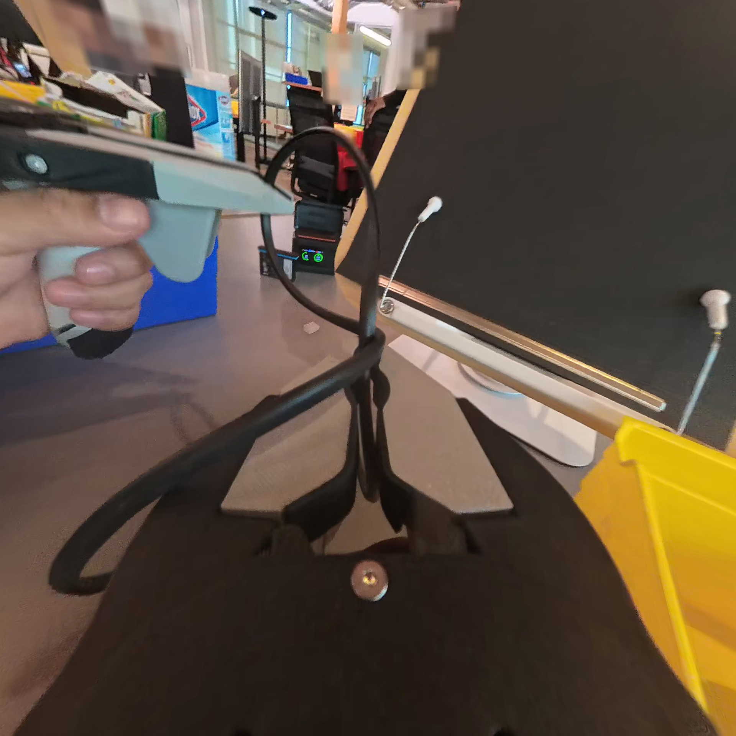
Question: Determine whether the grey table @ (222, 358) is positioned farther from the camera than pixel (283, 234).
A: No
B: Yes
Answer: A

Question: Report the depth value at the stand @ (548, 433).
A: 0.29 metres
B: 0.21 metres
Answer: A

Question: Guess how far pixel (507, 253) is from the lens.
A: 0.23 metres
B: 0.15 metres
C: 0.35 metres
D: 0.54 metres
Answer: A

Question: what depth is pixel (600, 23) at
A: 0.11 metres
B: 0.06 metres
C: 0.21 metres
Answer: C

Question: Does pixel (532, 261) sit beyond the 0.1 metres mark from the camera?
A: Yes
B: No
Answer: A

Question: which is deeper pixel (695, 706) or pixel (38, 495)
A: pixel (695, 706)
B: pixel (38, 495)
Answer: B

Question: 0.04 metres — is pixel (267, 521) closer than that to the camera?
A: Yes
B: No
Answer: B

